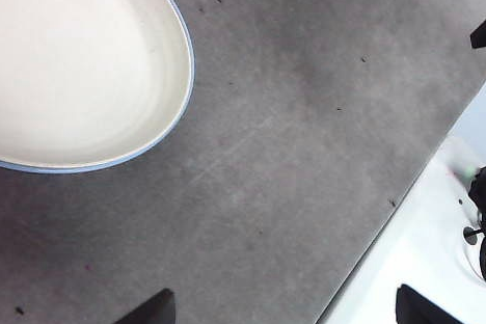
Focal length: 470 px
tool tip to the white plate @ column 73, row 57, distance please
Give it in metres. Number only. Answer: 0.270
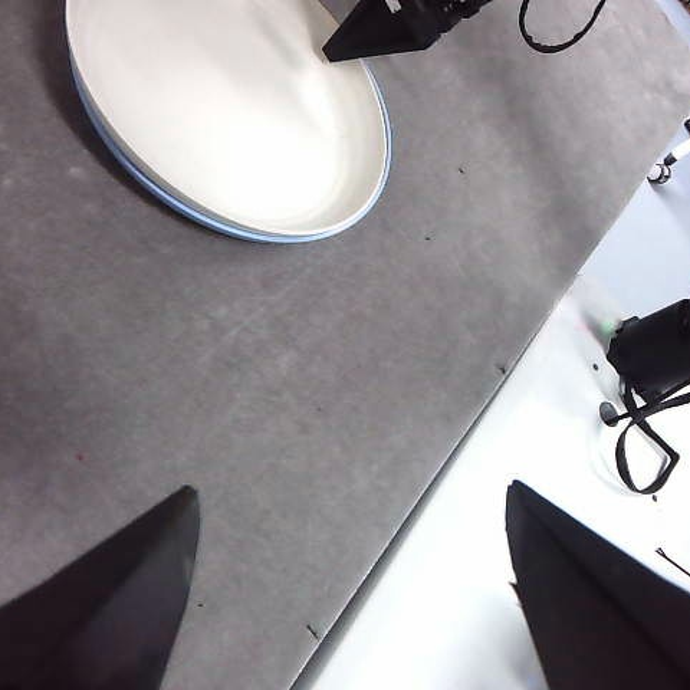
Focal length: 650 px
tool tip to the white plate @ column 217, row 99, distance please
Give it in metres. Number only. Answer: 0.342
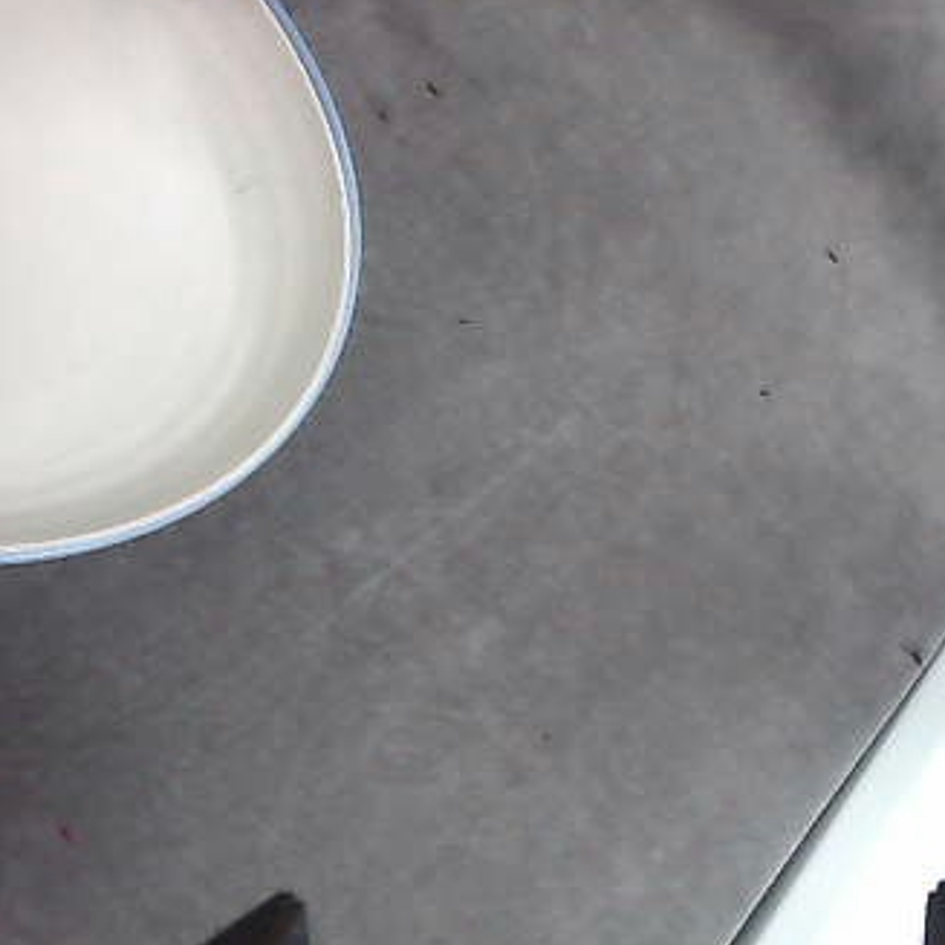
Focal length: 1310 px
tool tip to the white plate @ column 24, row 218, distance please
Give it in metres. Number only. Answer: 0.264
